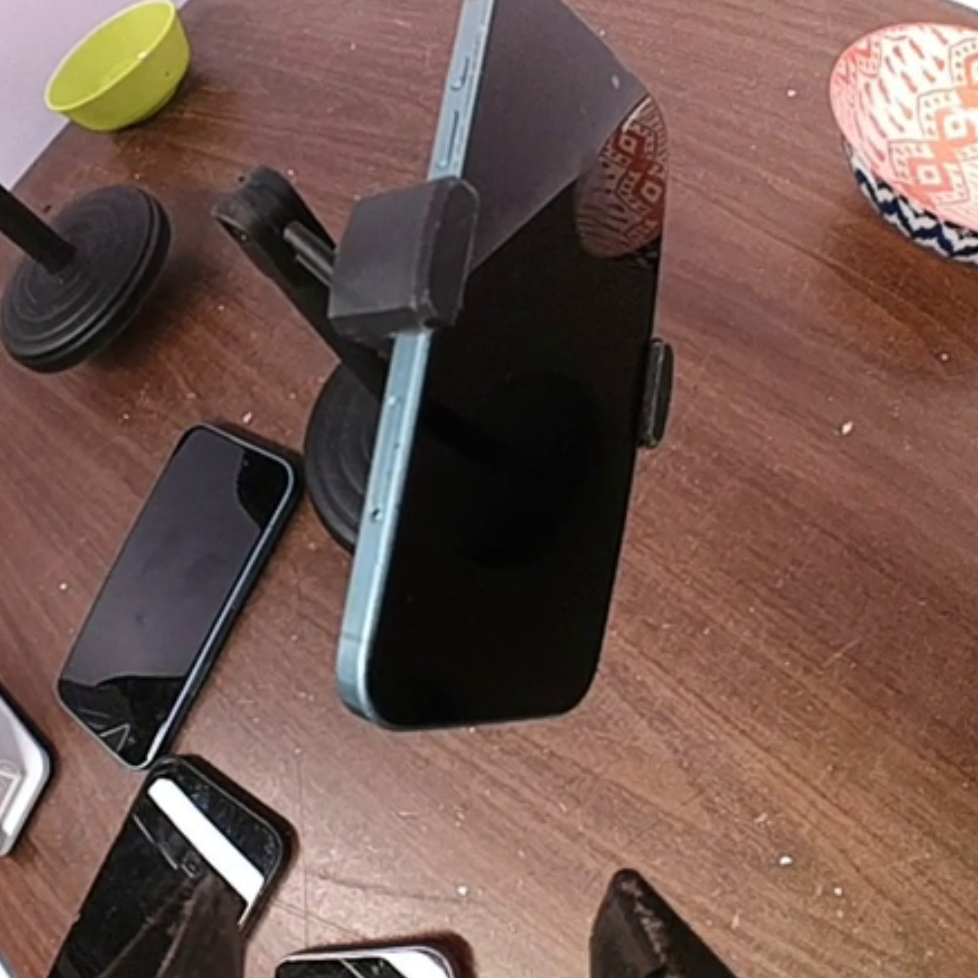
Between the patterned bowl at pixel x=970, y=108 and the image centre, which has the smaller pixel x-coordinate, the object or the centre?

The centre.

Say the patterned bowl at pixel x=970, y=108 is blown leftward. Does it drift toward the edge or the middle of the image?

The middle.

